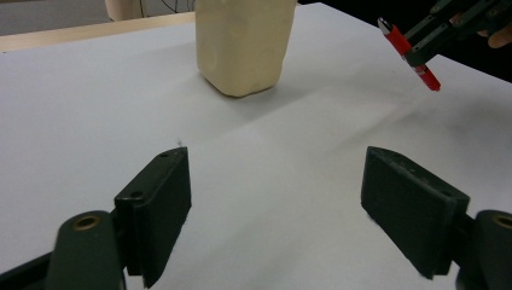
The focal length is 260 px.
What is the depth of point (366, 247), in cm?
19.3
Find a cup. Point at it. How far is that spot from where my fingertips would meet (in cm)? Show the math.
Where the fingertips would meet: at (278, 162), depth ≈ 11.4 cm
Cup: at (245, 45), depth ≈ 25.0 cm
Ahead = object depth − fingertip depth = 25.0 − 11.4 = 13.6 cm
Right of the fingertips ≈ -1.9 cm
Down from the fingertips ≈ -10.3 cm
Distance = √(ahead² + right² + down²) = √(13.6² + (-1.9)² + (-10.3)²) = 17.2 cm
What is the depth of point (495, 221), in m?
0.064
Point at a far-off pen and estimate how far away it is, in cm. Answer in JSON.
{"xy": [406, 51], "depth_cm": 25.9}
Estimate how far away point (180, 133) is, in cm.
25.1
